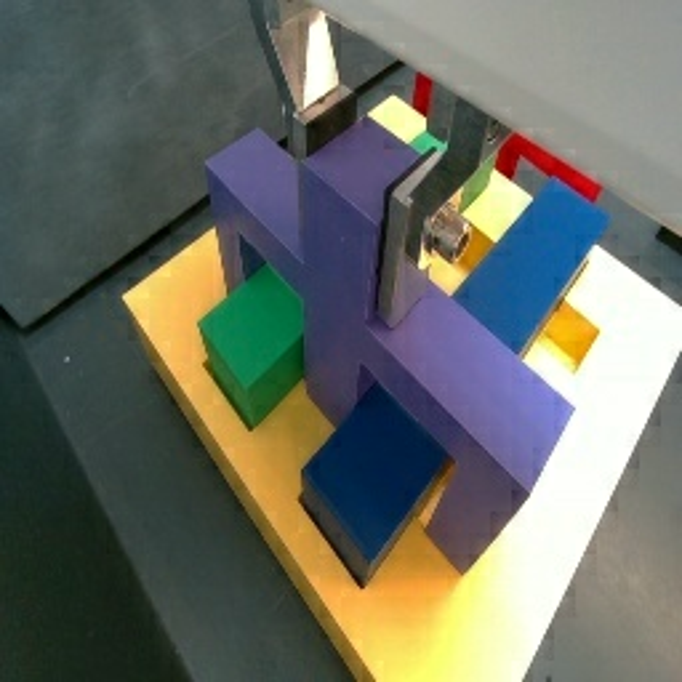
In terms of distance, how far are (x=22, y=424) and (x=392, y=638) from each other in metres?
0.20

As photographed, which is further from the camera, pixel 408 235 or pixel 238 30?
pixel 238 30

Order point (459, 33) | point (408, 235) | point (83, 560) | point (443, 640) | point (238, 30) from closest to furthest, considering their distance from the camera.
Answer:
point (459, 33)
point (408, 235)
point (443, 640)
point (83, 560)
point (238, 30)

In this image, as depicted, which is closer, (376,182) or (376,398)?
(376,182)

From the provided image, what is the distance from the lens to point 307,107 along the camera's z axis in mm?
129

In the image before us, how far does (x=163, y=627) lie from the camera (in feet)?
0.67

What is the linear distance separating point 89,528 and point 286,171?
0.16m

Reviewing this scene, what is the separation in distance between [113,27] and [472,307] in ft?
0.95

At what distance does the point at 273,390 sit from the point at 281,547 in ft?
0.17

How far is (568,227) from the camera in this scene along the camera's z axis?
224mm

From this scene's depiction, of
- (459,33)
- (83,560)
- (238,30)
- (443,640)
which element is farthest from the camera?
(238,30)

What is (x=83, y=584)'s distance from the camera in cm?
17.4

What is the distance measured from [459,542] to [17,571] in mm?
160

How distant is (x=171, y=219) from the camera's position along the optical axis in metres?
0.32

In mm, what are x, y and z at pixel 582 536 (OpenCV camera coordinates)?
(107, 62, 178)

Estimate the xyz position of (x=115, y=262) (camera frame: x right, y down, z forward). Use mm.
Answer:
(-159, -45, 304)

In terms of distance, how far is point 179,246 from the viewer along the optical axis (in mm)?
322

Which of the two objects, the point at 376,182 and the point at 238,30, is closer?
the point at 376,182

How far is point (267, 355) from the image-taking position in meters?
0.18

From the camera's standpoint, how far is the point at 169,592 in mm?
213

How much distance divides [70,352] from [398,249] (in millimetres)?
252

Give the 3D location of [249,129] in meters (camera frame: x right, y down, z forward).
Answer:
(-0.071, -0.137, 0.352)

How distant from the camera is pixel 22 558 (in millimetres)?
152
